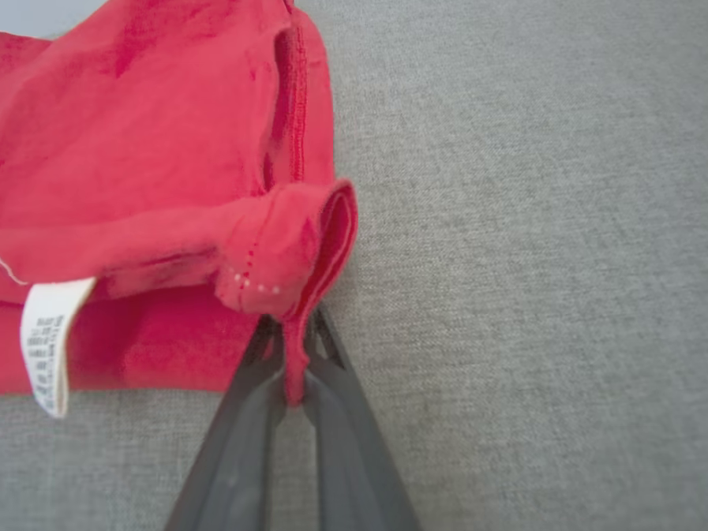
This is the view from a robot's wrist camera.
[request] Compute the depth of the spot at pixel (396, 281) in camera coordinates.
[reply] approximately 11.9 centimetres
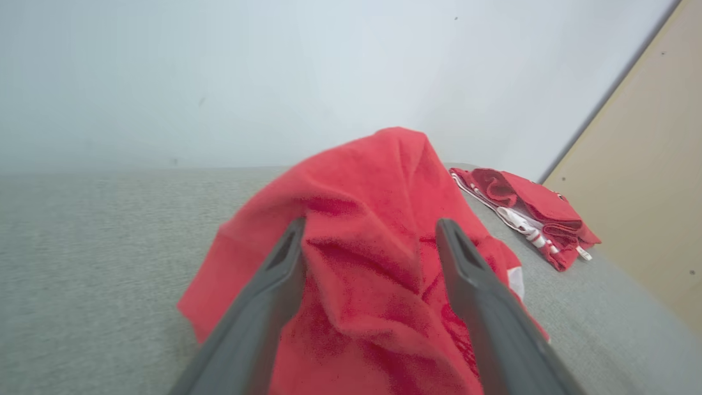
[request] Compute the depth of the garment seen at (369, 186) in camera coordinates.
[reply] approximately 11.8 centimetres
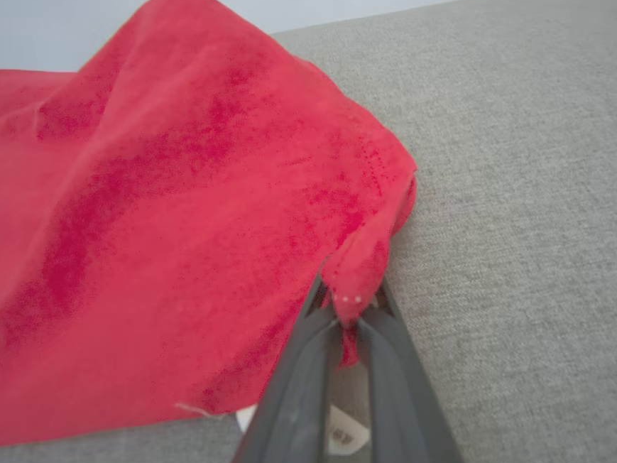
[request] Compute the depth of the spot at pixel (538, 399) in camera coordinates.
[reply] approximately 8.3 centimetres
